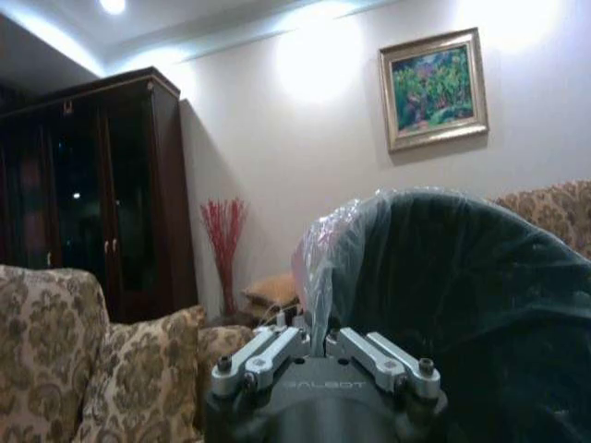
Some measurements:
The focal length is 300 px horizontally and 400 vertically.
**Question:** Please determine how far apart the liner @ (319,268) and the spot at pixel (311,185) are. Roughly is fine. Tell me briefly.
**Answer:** The distance is about 2.3m.

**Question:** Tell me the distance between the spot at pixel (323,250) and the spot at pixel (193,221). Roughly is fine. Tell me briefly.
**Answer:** Approximately 2.6m.

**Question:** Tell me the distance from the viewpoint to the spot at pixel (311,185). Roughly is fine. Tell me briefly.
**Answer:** It's about 2.5m away.

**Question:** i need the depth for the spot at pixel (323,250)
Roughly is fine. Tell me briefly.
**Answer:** Roughly 0.2m.

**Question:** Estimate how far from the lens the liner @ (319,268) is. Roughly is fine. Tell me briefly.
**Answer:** 0.2m, roughly.

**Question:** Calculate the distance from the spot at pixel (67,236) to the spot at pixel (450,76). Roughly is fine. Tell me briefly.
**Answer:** Looks like 3.2m.

